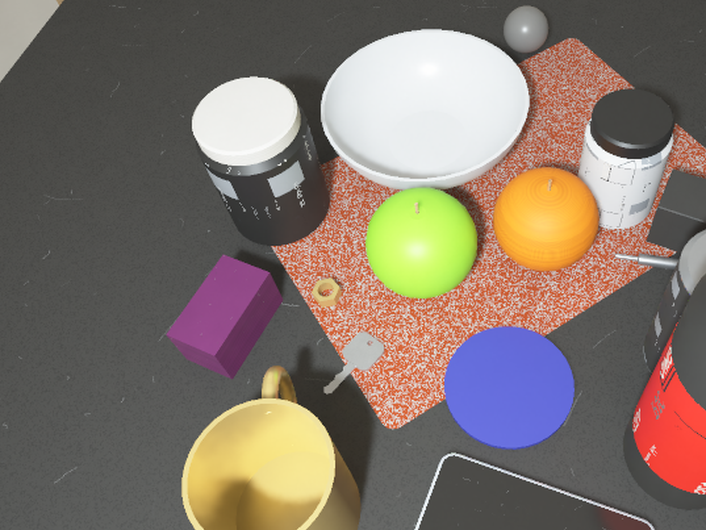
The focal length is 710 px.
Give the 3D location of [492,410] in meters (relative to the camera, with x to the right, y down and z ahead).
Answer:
(0.098, 0.102, 0.490)

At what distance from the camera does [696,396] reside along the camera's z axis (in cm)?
32.3

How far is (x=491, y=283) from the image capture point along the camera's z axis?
549 millimetres

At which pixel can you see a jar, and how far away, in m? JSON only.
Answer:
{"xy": [262, 159], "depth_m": 0.512}

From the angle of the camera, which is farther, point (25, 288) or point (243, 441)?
point (25, 288)

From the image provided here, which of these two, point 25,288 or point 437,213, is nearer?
point 437,213

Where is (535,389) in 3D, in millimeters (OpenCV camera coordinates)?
(129, 88, 493)

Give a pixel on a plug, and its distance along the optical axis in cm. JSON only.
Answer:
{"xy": [651, 261], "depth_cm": 52.7}

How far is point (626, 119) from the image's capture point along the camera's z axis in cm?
48.6

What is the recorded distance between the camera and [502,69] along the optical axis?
61.4 cm

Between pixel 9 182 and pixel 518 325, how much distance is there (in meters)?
0.48

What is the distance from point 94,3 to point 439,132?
1.432 ft

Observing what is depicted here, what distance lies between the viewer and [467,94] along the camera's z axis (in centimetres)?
64.4

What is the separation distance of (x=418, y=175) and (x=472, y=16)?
0.710ft

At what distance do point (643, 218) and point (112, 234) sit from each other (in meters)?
0.45

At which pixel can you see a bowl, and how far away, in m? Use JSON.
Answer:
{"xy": [425, 109], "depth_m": 0.652}

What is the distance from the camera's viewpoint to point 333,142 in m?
0.58

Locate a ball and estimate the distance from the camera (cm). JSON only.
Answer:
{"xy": [526, 29], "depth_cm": 64.4}

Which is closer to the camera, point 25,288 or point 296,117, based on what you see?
point 296,117

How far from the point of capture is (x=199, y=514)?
0.41 meters

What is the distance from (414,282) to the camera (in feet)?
1.65
